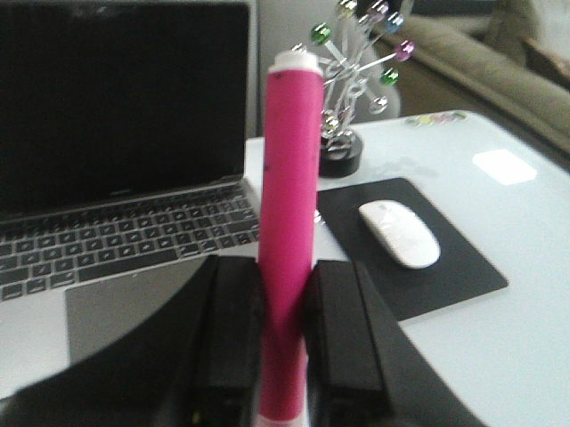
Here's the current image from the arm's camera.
Comparing how far the spot at pixel (180, 357) and the spot at pixel (517, 43) are from the camera, the nearer is the spot at pixel (180, 357).
The real-world distance between the spot at pixel (237, 150) and the spot at pixel (522, 29) is approximately 133 centimetres.
From where the picture was taken, the spot at pixel (522, 29) is about 146 centimetres away.
The image puts the spot at pixel (237, 150) at a depth of 55 centimetres.
The range offset of the spot at pixel (197, 122) beyond the spot at pixel (441, 366) is 11 centimetres.
The camera sees the spot at pixel (364, 203) at a depth of 58 centimetres.
